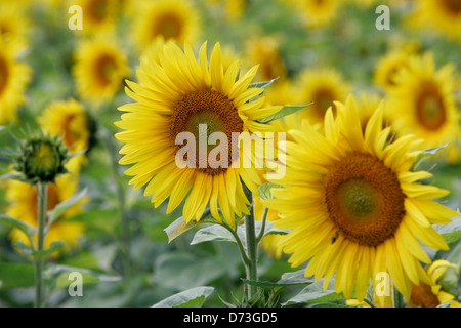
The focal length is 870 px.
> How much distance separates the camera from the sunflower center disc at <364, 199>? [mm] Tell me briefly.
That's 1007 mm.
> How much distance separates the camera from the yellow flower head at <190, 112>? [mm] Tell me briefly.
That's 1024 mm.
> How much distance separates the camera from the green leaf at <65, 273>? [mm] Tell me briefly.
That's 1240 mm.
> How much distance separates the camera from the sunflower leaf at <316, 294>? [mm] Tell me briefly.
That's 1017 mm.
